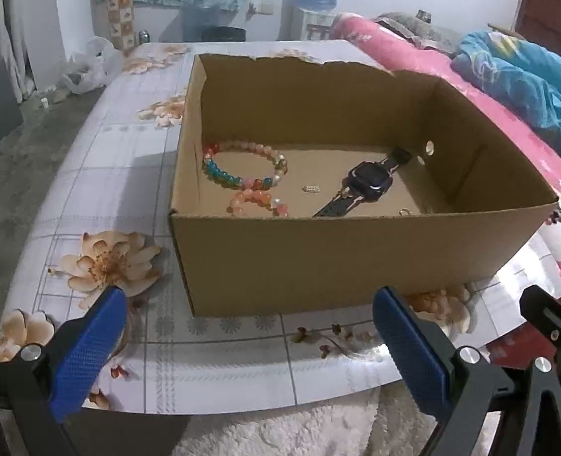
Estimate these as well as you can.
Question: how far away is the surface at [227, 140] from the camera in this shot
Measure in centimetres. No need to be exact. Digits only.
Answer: 34

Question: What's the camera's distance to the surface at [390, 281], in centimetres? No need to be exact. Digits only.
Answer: 21

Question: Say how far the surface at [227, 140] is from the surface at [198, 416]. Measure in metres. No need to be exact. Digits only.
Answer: 0.28

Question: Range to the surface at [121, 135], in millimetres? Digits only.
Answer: 339

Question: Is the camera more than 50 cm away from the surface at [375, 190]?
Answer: no

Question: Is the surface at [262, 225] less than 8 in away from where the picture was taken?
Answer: yes

